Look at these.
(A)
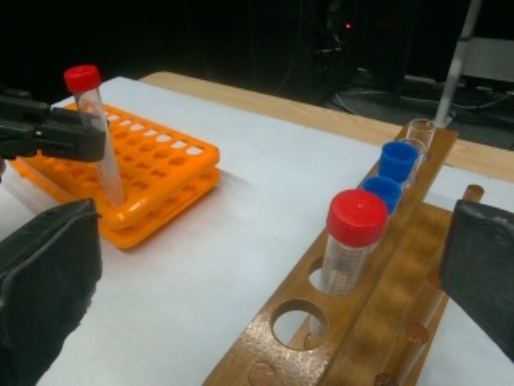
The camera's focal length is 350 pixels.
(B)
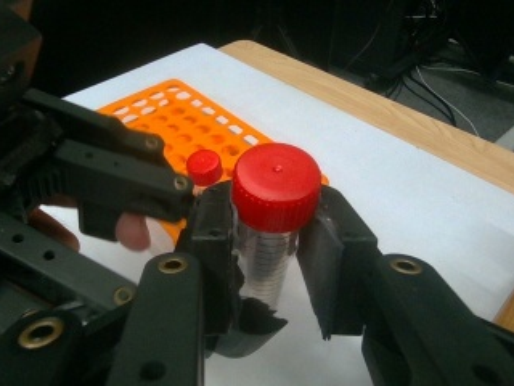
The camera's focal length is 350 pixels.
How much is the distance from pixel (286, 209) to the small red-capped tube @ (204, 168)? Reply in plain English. The direct distance between pixel (286, 209) and the small red-capped tube @ (204, 168) works out to 0.133 m.
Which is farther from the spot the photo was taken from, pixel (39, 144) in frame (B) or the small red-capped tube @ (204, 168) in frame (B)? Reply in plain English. Ranking pixel (39, 144) in frame (B) and the small red-capped tube @ (204, 168) in frame (B) by depth, the farther comes out as the small red-capped tube @ (204, 168) in frame (B).
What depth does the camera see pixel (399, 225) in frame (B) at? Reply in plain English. The distance from the camera to pixel (399, 225) in frame (B) is 0.320 m.
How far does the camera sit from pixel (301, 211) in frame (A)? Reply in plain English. Relative to the camera, pixel (301, 211) in frame (A) sits at a depth of 0.326 m.
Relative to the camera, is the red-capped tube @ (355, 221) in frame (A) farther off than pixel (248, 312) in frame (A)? No.
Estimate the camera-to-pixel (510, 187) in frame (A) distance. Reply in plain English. The camera sees pixel (510, 187) in frame (A) at a depth of 0.340 m.
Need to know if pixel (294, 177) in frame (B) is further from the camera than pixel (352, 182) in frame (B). No.
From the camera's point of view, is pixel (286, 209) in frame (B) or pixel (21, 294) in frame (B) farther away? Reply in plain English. Ranking pixel (21, 294) in frame (B) and pixel (286, 209) in frame (B) by depth, the farther comes out as pixel (21, 294) in frame (B).
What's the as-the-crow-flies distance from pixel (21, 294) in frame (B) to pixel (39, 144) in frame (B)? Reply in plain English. Pixel (21, 294) in frame (B) and pixel (39, 144) in frame (B) sit about 0.055 m from each other.
